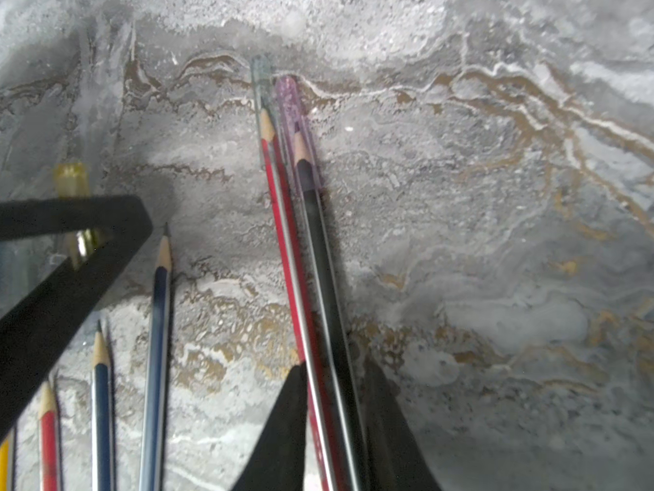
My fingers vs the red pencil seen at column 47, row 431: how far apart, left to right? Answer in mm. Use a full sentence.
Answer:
Measured left/right from the fingertips, the red pencil seen at column 47, row 431 sits 138 mm to the left.
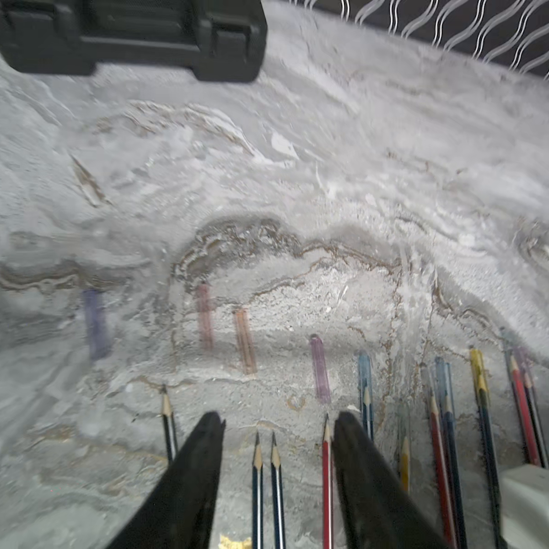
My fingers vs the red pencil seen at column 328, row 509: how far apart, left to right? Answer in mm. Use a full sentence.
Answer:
Measured left/right from the fingertips, the red pencil seen at column 328, row 509 sits 35 mm to the right.
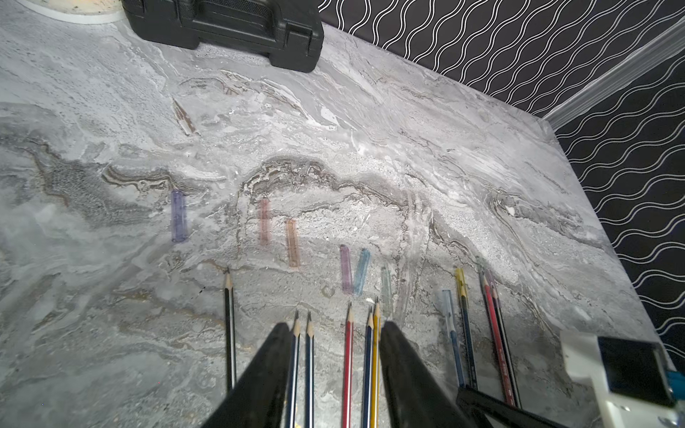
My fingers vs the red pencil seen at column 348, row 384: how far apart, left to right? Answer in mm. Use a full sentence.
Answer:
Measured left/right from the fingertips, the red pencil seen at column 348, row 384 sits 10 mm to the right.
